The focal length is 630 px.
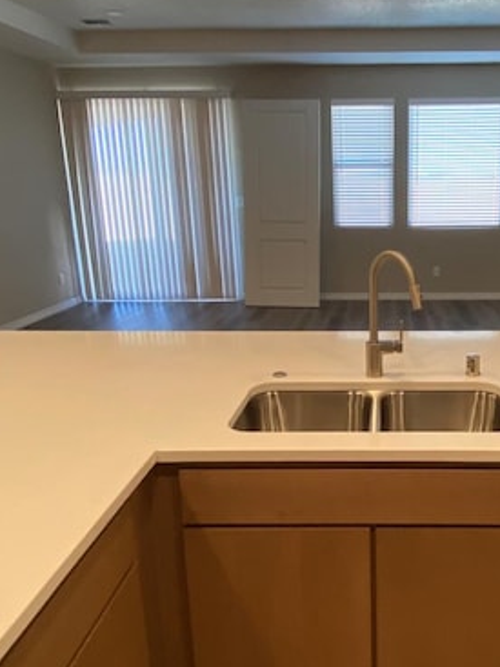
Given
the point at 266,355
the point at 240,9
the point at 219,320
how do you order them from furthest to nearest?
the point at 219,320 → the point at 240,9 → the point at 266,355

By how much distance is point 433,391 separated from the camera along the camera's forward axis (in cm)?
167

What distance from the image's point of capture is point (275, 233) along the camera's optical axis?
6743mm

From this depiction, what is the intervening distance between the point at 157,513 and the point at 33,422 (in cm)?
35

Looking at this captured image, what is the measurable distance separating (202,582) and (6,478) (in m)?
0.49

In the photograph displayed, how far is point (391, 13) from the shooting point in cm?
515

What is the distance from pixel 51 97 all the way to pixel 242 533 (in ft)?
22.0

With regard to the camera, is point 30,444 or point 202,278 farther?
point 202,278

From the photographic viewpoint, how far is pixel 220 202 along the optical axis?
7073 mm

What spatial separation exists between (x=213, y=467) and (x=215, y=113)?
6094mm

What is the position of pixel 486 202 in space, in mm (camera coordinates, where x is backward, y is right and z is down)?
(-6565, 2643, -1450)

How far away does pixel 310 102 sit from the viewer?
6421 millimetres

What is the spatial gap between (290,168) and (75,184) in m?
2.42

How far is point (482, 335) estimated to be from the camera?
6.50 feet

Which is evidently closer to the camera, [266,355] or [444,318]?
[266,355]

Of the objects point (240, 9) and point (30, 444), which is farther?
point (240, 9)

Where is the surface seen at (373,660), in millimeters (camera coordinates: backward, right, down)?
(-1446, 302, 778)

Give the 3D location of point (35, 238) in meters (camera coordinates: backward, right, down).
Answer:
(-6.82, -2.02, -0.93)

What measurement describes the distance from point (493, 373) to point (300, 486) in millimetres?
668

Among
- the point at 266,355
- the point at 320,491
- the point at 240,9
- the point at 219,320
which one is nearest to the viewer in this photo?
the point at 320,491

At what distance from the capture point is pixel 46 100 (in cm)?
705

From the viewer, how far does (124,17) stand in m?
5.74

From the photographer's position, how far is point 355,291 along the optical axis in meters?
6.98
